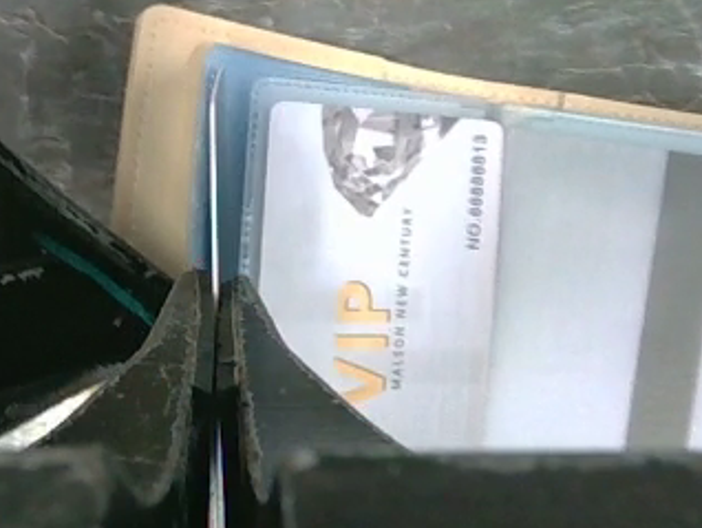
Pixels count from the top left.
Q: What depth does the camera see point (407, 420) at in millimeters? Return JSON.
A: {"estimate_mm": 189}
Q: Depth estimate for point (84, 1), please. I need it in millimeters. Return JSON.
A: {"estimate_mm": 205}
Q: Point (663, 164) is how far from the camera in millimeters? Return JSON.
A: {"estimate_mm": 197}
Q: Could you estimate how far point (550, 184) is from the camera in millimeters? Return JSON.
A: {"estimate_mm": 195}
Q: How far back from the lens is point (634, 252) in millimeters? Return JSON.
A: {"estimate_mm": 198}
